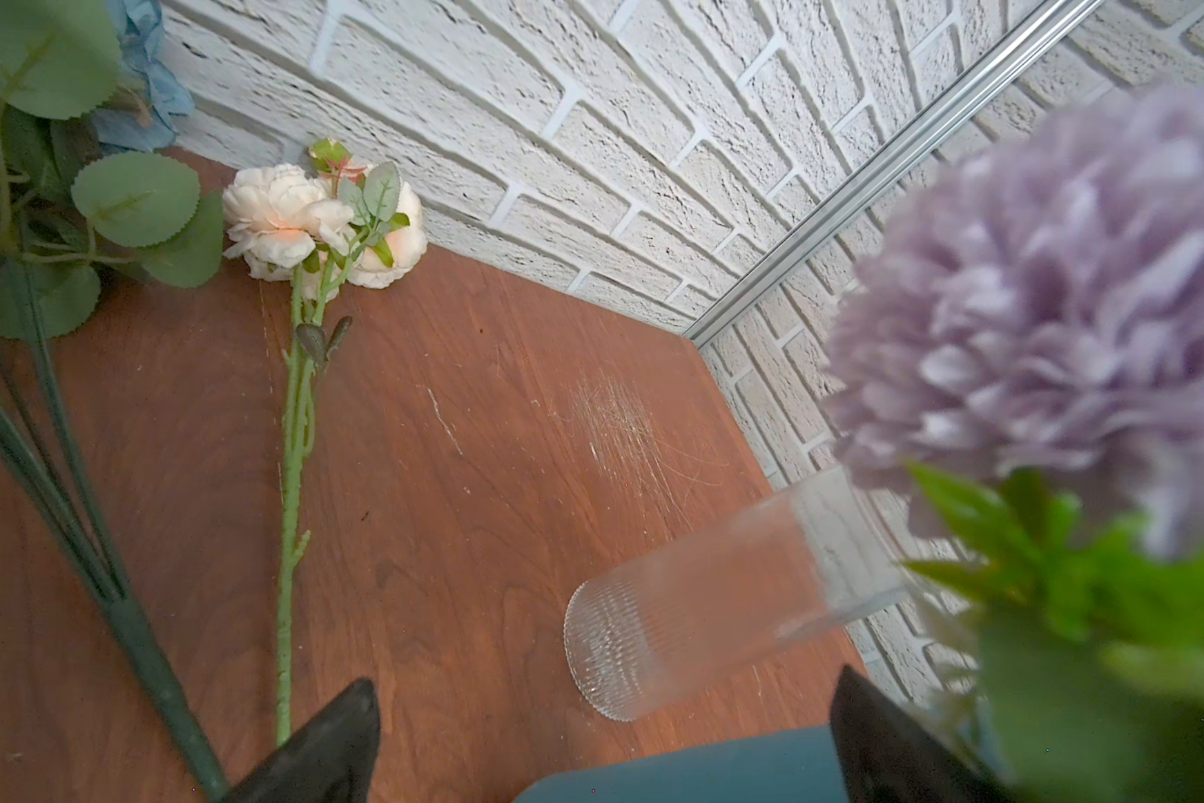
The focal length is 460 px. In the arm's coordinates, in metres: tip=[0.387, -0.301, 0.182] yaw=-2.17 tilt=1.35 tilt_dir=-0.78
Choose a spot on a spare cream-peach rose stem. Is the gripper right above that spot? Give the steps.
Spare cream-peach rose stem: at (317, 223)
Going straight down, the gripper lands: below the image
Offset right in the image ~ -0.129 m
Offset up in the image ~ 0.245 m
Image right, in the arm's axes = (cos(yaw), sin(yaw)) = (cos(-2.17), sin(-2.17)) = (-0.564, -0.826)
Image up, in the arm's axes = (-sin(yaw), cos(yaw)) = (0.826, -0.564)
Move = offset right * image right + offset up * image up = -0.129 * (-0.564, -0.826) + 0.245 * (0.826, -0.564) = (0.275, -0.032) m
Goal = tip + move = (0.387, -0.301) + (0.275, -0.032) = (0.662, -0.333) m
Distance to move = sqrt(0.275**2 + (-0.032)**2) = 0.277 m
Lined up (within 0.02 m)? 0.277 >= 0.02, so no
